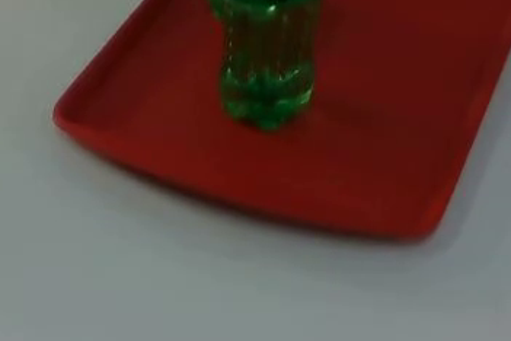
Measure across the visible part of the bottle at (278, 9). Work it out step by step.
Actual size ~ 5.7 cm
Endpoints: (224, 5), (318, 13)
Size in pixels = sqrt((318 - 224)**2 + (13 - 5)**2) = 94 px
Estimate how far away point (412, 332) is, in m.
0.477
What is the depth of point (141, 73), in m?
0.630
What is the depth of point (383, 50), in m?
0.632
